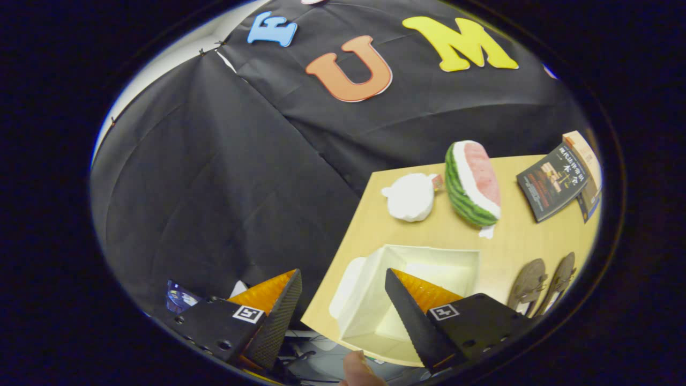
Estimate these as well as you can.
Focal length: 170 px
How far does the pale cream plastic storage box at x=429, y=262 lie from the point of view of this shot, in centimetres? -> 35.6 centimetres
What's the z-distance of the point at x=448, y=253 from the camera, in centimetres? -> 25.4 centimetres
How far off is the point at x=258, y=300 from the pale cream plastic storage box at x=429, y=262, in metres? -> 0.391 metres
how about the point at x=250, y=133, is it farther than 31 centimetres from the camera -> yes
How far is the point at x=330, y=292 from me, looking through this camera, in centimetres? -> 45.7 centimetres
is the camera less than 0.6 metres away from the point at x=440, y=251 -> yes
